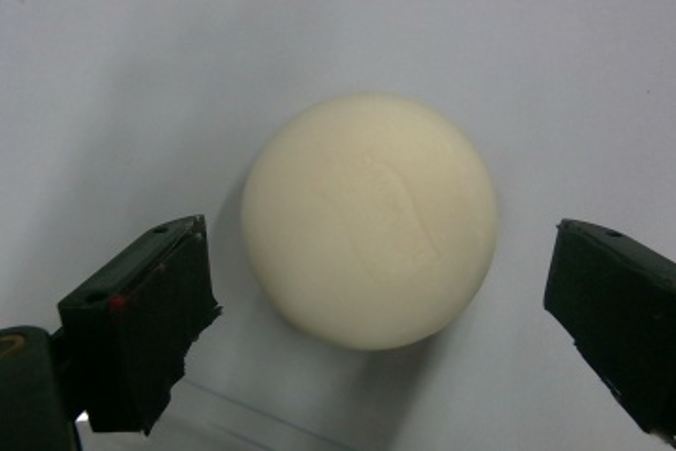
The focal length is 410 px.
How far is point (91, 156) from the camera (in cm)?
13.3
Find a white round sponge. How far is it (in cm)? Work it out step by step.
Pixel: (370, 203)
Edge pixels: (330, 102), (411, 343)
Apparent span = √((411 - 330)² + (343 - 102)²) = 254 px
Physical span ≈ 6.2 cm
Distance = focal length × physical span / apparent span = 410 × 6.2 / 254 = 10.0 cm
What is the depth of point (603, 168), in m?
0.14
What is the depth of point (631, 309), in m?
0.07
